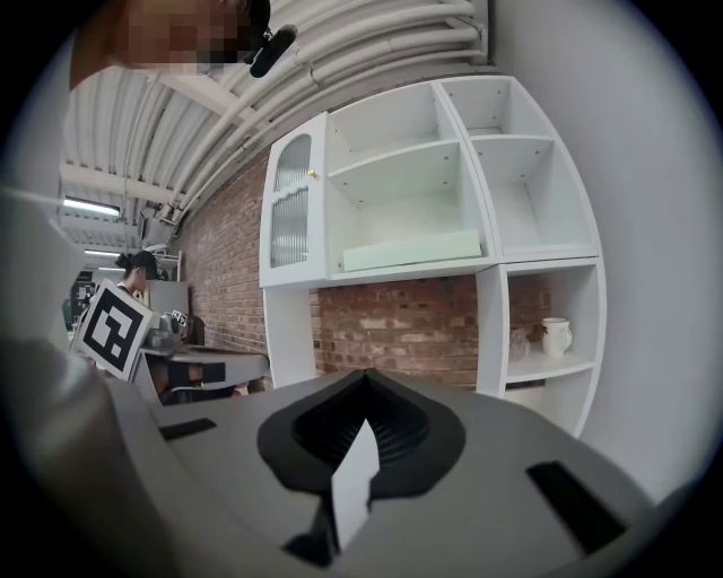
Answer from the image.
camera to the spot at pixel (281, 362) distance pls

60.4 centimetres

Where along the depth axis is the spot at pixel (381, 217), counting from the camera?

65.6 centimetres

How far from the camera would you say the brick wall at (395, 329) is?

70.2 centimetres

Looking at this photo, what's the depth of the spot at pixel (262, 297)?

103.9 centimetres

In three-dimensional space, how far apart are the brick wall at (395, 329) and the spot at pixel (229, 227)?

163.0 centimetres

